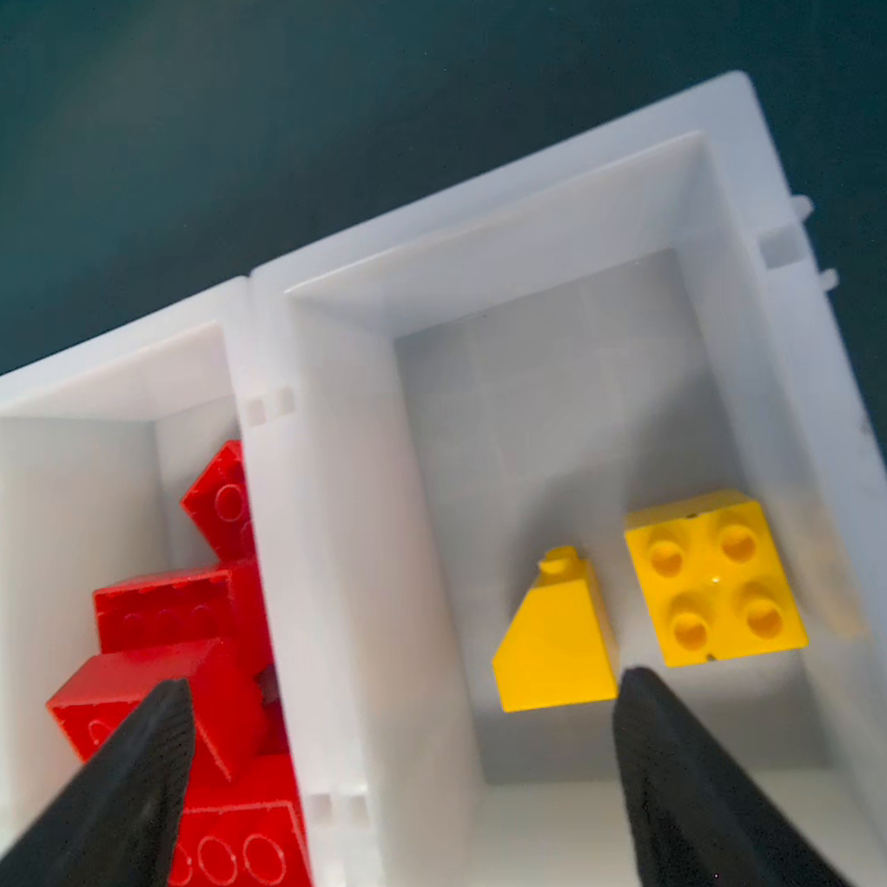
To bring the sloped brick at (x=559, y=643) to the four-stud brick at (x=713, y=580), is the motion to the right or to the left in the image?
right
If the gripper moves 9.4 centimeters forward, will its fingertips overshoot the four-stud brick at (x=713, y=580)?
yep
